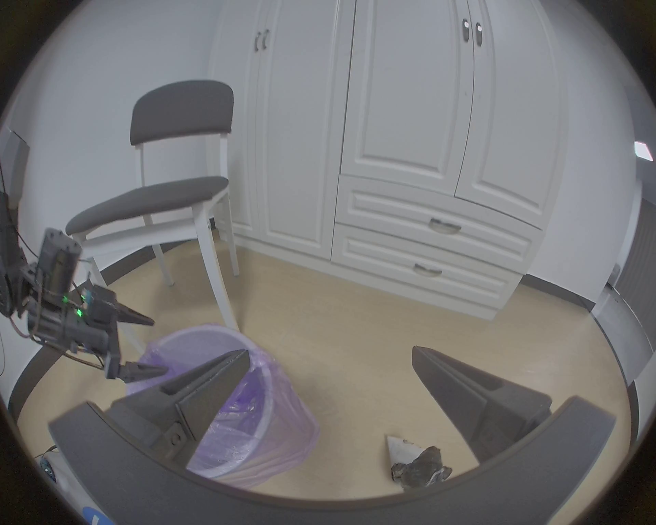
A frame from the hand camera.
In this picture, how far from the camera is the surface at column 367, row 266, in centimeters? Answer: Approx. 73.5 centimeters
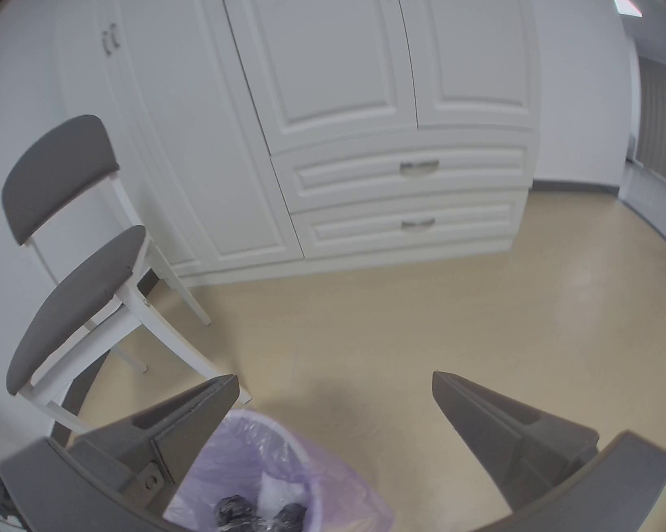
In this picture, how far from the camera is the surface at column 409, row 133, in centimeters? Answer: Approx. 47.6 centimeters
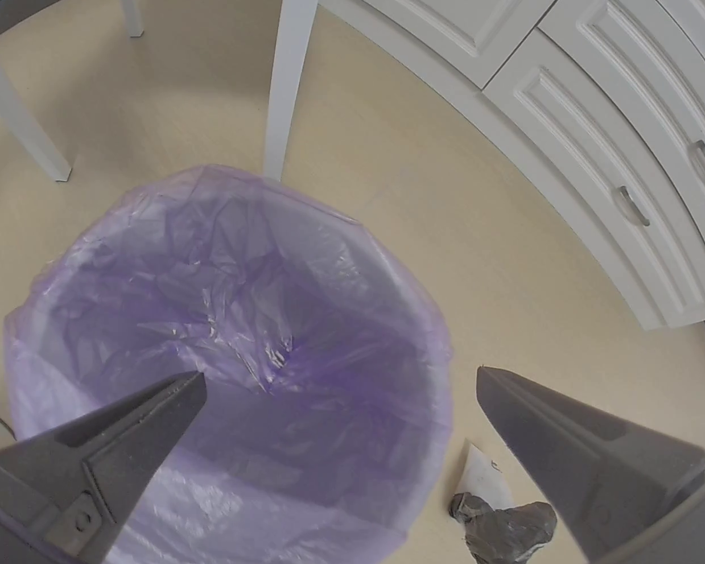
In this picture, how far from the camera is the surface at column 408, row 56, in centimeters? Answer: Approx. 55.9 centimeters
